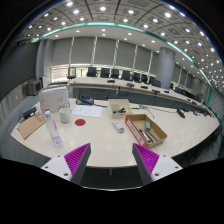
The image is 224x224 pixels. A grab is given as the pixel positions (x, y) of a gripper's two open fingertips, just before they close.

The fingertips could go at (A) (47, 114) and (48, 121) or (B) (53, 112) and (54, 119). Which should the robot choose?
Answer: A

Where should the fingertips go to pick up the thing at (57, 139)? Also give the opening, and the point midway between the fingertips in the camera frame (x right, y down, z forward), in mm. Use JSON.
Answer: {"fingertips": [[43, 121], [54, 113]], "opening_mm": 88, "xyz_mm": [-328, 31, 365]}

